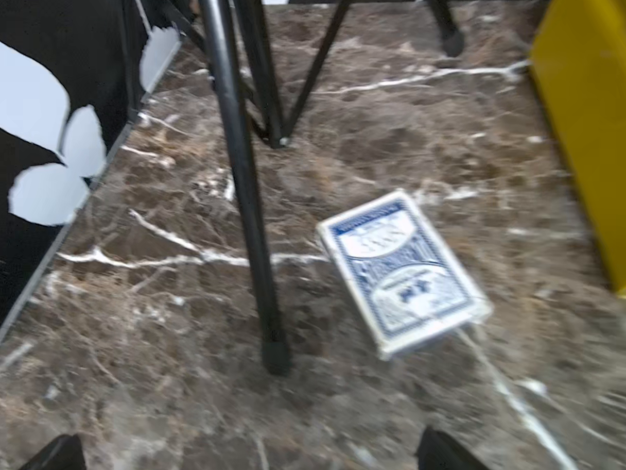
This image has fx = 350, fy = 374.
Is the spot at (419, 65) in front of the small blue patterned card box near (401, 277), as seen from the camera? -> No.
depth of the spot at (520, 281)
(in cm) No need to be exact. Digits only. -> 25
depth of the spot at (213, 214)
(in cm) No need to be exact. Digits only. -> 28
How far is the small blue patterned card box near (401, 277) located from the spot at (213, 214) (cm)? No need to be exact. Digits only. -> 15
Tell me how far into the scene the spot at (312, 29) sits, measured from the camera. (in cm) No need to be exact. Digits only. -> 40
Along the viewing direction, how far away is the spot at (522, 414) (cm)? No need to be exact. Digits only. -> 21
